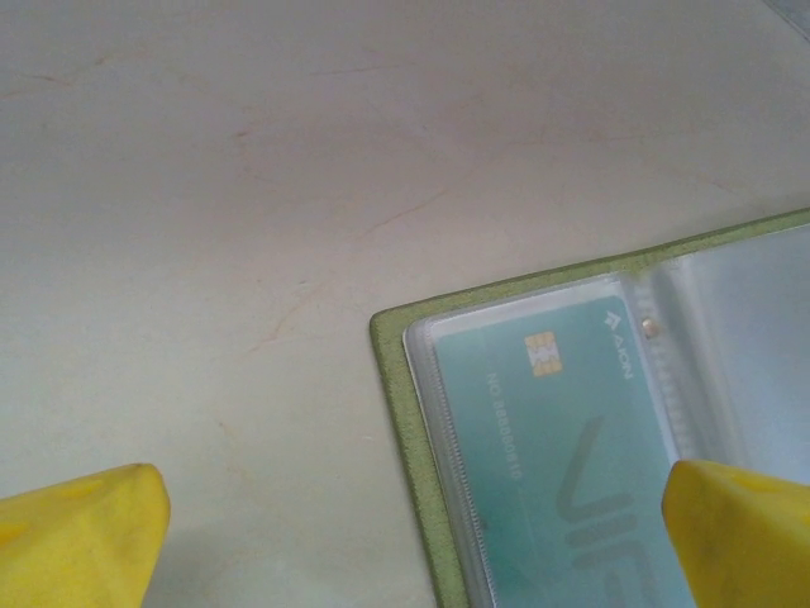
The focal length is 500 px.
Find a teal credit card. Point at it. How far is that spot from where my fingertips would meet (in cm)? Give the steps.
Where the fingertips would meet: pixel (414, 488), depth ~ 9.4 cm
Teal credit card: pixel (561, 440), depth ~ 12.7 cm
Forward = object depth - fingertip depth = 12.7 - 9.4 = 3.3 cm
Right of the fingertips ~ 3.8 cm
Down from the fingertips ~ 0.0 cm
Straight-line distance = sqrt(forward**2 + right**2 + down**2) = sqrt(3.3**2 + 3.8**2 + 0.0**2) = 5.0 cm
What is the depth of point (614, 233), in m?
0.152
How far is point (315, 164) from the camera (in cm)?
14.0
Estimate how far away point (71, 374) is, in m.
0.123
